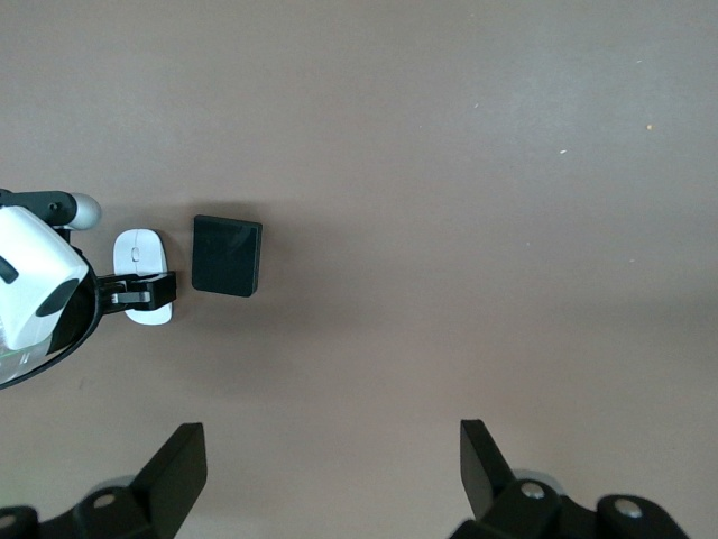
Operator: To slide the phone to the nearest side edge of the photo, which way should it move, right or left?
a. left
b. right
Robot: a
Operator: To retreat from the mouse, should a gripper at the image's centre head right or left in the picture?
a. right
b. left
Robot: a
Operator: Which side of the image centre is crowded by the phone, left or right?
a. left
b. right
Robot: a
